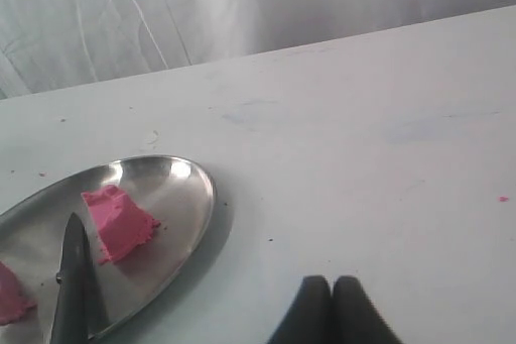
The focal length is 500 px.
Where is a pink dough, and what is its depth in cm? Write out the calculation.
Pixel: (124, 227)
Opposite edges: (114, 185), (131, 250)
Size in the image = sqrt((131 - 114)^2 + (250 - 185)^2) = 67 px
Actual size: about 6.2 cm
Distance = focal length * actual size / size in the image = 500 * 6.2 / 67 = 46.3 cm
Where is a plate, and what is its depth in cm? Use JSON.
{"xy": [168, 187], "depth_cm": 48.8}
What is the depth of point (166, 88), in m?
0.727
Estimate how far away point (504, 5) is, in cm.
67.8
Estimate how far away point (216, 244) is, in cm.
40.3
